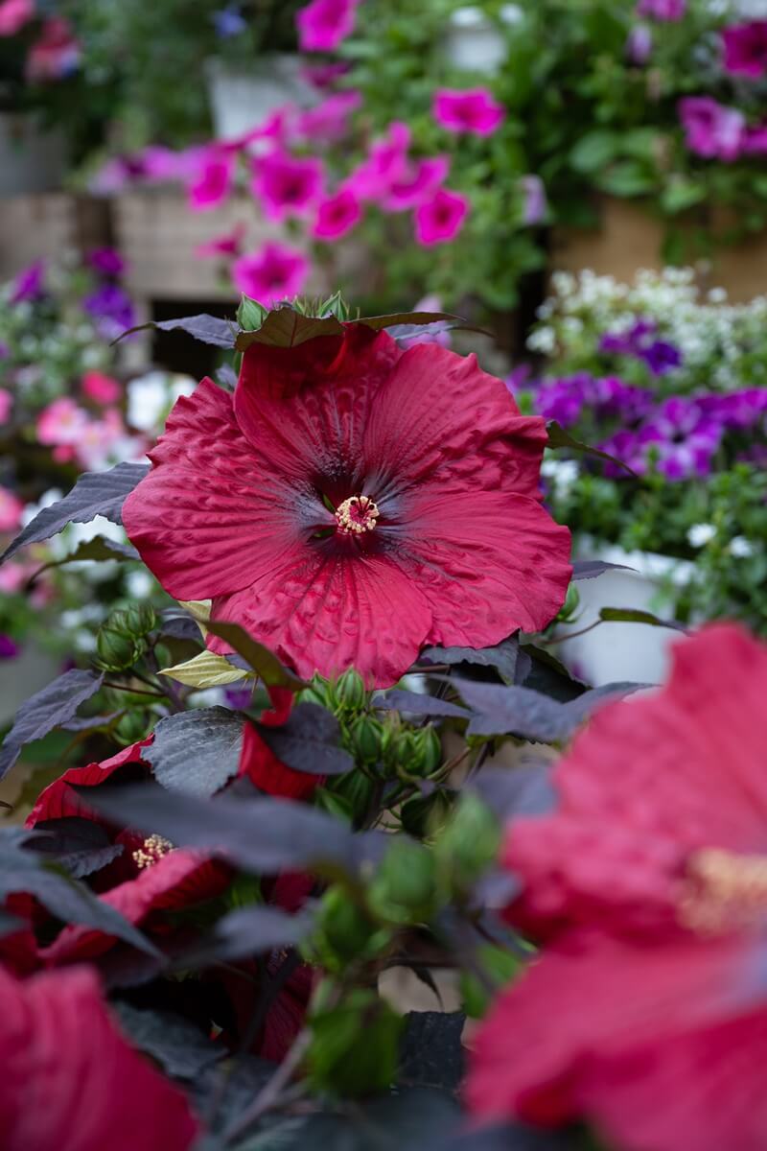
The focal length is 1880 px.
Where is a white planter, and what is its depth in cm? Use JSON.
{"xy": [624, 638], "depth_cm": 148.6}
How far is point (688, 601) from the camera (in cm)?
143.2
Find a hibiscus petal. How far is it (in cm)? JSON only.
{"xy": [337, 615], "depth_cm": 80.1}
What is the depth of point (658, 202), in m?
2.037
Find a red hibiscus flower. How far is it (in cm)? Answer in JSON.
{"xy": [355, 505], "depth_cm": 85.3}
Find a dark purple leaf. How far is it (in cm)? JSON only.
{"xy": [309, 741], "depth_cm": 70.9}
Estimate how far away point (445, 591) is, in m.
0.817
